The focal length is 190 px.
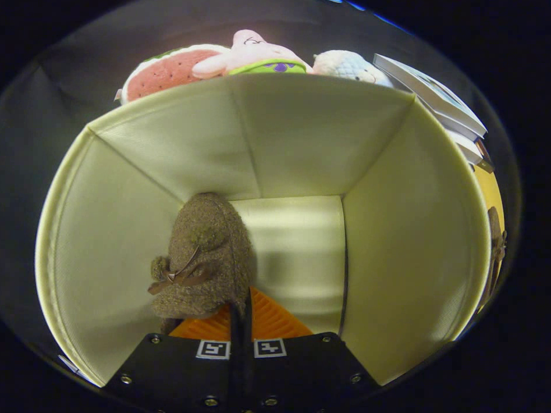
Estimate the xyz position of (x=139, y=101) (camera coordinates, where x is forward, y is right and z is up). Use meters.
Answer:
(0.068, -0.068, 0.067)

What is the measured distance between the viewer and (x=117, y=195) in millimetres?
101

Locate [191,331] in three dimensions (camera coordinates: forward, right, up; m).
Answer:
(0.071, -0.040, -0.074)

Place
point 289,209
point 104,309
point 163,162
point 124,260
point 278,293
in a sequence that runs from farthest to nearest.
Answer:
point 289,209
point 278,293
point 163,162
point 124,260
point 104,309

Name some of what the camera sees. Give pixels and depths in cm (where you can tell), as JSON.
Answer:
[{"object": "brown fuzzy shoe", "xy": [206, 253]}, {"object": "white plush", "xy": [348, 64]}, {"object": "pink plush", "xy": [252, 53]}, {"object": "box floor", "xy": [299, 253], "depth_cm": 19.9}, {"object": "watermelon-slice plush", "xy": [165, 70]}, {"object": "open pale-yellow storage box", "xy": [296, 131], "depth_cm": 11.0}]

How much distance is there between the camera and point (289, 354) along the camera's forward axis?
0.176 ft

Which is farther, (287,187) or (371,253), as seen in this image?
(287,187)

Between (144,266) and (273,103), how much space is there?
15.9 centimetres

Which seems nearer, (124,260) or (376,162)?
(124,260)

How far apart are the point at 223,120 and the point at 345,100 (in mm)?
69

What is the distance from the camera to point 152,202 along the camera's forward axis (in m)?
0.14

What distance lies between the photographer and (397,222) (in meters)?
0.11

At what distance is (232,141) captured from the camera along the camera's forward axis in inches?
4.53

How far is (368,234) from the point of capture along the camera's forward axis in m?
0.15

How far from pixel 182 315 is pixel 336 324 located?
0.560 feet

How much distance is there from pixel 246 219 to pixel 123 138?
0.522 feet

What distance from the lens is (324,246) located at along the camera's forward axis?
20.0 centimetres

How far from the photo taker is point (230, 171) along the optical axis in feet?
0.50
